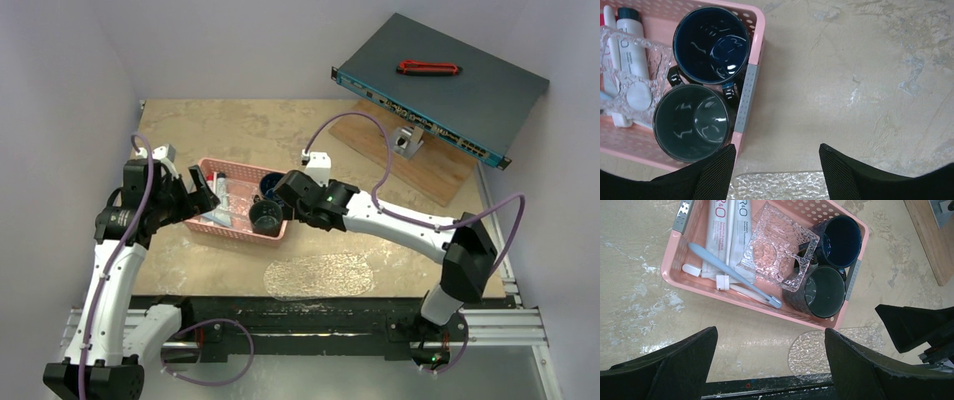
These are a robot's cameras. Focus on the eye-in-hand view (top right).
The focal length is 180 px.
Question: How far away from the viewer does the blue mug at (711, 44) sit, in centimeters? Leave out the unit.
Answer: 26.5

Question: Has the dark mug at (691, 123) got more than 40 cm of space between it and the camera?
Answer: no

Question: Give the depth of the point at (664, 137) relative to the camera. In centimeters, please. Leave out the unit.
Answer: 21.0

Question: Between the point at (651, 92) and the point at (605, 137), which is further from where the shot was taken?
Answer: point at (605, 137)

